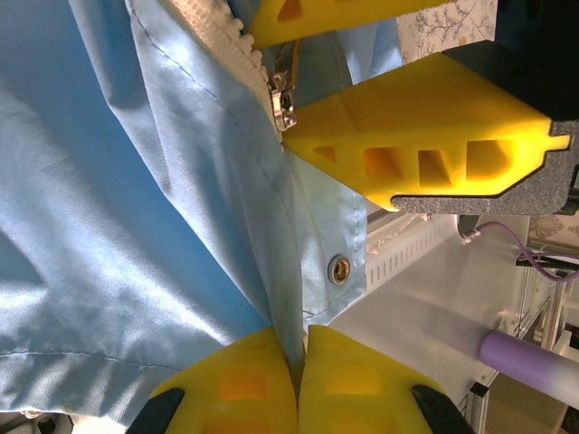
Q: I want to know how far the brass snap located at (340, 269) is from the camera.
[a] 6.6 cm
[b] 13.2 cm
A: [b] 13.2 cm
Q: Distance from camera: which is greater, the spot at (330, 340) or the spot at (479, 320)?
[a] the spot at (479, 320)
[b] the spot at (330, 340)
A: [a] the spot at (479, 320)
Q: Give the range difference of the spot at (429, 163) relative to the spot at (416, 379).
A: 2.2 cm.
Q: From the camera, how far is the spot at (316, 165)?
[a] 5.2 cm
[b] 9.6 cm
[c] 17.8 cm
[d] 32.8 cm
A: [b] 9.6 cm
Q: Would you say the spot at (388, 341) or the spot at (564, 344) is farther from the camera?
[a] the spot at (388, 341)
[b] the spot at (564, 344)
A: [b] the spot at (564, 344)
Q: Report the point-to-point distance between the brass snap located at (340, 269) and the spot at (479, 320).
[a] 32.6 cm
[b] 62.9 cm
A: [b] 62.9 cm
